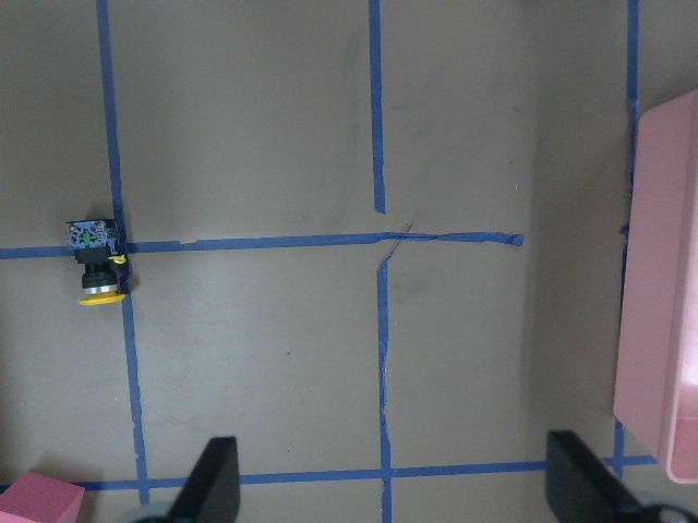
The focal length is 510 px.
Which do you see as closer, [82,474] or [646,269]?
[646,269]

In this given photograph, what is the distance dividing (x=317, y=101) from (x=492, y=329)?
270mm

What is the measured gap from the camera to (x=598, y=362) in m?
0.495

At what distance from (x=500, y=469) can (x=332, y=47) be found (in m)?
0.437

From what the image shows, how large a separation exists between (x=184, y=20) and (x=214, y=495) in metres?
0.439

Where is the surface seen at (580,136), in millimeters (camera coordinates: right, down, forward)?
(213, -117, 468)

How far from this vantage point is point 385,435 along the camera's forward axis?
1.643 ft

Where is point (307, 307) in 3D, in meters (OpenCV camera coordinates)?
(-0.041, 0.042, 0.483)

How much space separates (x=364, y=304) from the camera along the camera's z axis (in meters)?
0.484

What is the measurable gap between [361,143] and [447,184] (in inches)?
3.49

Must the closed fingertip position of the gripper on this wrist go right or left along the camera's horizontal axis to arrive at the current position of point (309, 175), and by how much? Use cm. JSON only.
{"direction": "left", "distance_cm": 5.0}

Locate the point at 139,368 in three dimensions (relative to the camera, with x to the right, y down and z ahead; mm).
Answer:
(-204, 102, 488)

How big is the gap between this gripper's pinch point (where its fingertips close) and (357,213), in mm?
330

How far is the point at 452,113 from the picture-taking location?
1.519 ft

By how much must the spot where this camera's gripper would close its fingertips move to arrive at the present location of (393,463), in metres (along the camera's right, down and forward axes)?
(0.030, 0.142, 0.344)

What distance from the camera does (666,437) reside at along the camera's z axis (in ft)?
1.327

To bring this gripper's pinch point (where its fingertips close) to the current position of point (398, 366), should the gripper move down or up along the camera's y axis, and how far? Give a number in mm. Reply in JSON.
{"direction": "down", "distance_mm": 43}

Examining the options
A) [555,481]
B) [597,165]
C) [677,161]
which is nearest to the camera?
[555,481]

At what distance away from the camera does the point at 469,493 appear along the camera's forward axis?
1.673ft

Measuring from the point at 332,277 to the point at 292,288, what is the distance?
39mm

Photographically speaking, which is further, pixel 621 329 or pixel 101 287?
pixel 621 329

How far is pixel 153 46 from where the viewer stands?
450mm

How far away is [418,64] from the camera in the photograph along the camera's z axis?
457mm

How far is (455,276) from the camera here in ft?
1.583

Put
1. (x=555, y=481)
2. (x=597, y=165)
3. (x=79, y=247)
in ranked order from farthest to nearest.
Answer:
1. (x=597, y=165)
2. (x=79, y=247)
3. (x=555, y=481)

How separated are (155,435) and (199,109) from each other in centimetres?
31.6

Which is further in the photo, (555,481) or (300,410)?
(300,410)
